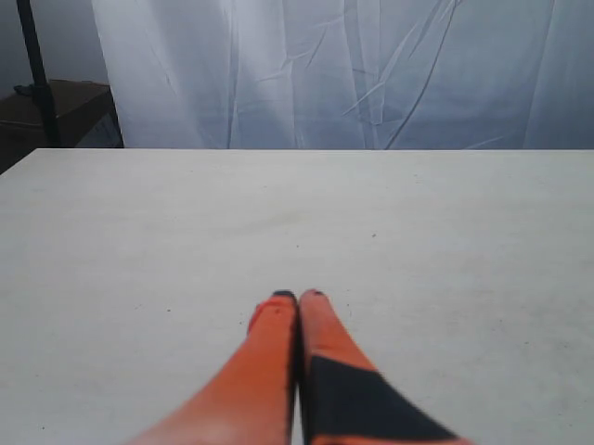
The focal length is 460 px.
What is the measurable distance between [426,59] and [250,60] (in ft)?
0.947

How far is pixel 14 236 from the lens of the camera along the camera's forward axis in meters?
0.491

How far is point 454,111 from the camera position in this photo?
0.787 metres

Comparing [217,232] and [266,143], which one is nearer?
[217,232]

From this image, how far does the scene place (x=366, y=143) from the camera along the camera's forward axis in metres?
0.825

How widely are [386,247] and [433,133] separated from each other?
0.409 metres

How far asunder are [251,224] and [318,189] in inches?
4.45

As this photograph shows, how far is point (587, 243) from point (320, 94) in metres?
0.463

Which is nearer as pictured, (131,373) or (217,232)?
(131,373)

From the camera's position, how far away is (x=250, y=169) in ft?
2.073

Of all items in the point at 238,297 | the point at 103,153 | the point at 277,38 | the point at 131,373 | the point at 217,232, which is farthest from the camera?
the point at 277,38

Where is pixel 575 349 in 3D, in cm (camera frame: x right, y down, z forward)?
(21.3, 11.3, 35.1)

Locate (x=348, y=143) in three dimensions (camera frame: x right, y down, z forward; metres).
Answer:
(0.096, -0.107, 0.825)

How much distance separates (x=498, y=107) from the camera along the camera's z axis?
2.548 feet

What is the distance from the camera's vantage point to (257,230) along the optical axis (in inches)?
19.61

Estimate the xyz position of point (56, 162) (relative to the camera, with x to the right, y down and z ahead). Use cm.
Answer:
(-34.0, -5.6, 65.5)

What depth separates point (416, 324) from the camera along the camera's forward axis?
1.230ft

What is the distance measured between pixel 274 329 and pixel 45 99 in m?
0.812

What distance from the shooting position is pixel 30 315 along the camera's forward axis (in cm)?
38.8

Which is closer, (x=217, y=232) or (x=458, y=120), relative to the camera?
(x=217, y=232)

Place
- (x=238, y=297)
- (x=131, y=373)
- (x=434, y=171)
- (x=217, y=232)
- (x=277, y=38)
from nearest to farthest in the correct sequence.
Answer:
(x=131, y=373), (x=238, y=297), (x=217, y=232), (x=434, y=171), (x=277, y=38)

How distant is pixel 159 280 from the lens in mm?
425

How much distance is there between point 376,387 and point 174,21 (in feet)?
2.463
